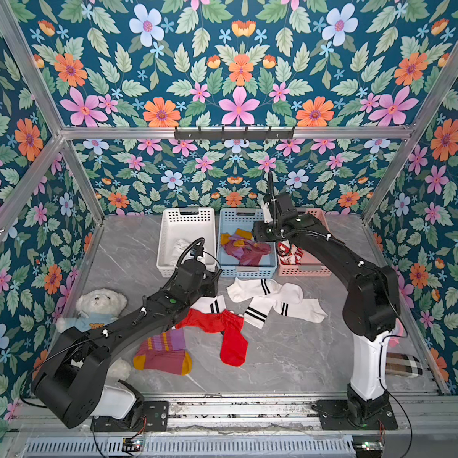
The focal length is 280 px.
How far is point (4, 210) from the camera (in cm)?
70.2
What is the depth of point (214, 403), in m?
0.784
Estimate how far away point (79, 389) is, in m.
0.422
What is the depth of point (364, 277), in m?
0.540
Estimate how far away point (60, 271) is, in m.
0.998
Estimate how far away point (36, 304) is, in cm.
86.5
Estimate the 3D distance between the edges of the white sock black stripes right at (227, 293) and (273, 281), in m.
0.168
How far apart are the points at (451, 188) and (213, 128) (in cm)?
75.1
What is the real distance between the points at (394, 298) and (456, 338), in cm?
46.6
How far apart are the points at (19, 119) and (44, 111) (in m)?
0.110
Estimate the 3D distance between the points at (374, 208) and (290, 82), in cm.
67.3
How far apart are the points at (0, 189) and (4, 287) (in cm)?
25.6
